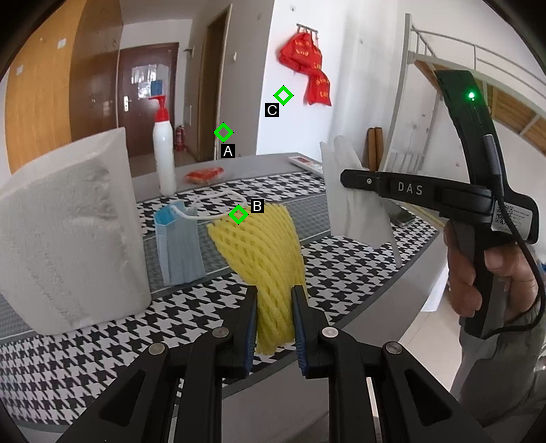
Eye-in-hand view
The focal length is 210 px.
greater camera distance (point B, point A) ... point A
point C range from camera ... 1.33 meters
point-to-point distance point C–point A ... 0.79 meters
